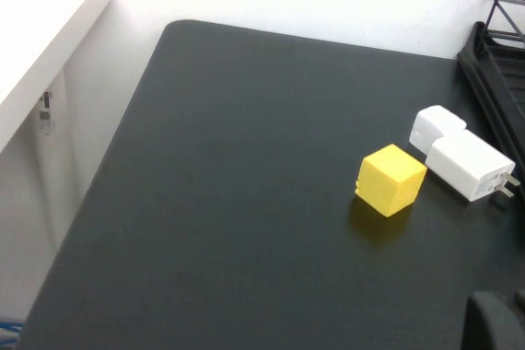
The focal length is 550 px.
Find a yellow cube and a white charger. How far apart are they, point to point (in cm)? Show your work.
Yellow cube: at (391, 175), depth: about 42.2 cm
White charger: at (461, 158), depth: about 46.6 cm
Difference in the image plane: about 6.8 cm
Depth difference = 46.6 - 42.2 = 4.4 cm
Distance = sqrt(difference in the image plane^2 + depth difference^2) = sqrt(6.8^2 + 4.4^2) = 8.1 cm
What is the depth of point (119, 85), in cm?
74.4
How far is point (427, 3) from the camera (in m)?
0.669
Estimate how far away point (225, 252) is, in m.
0.384
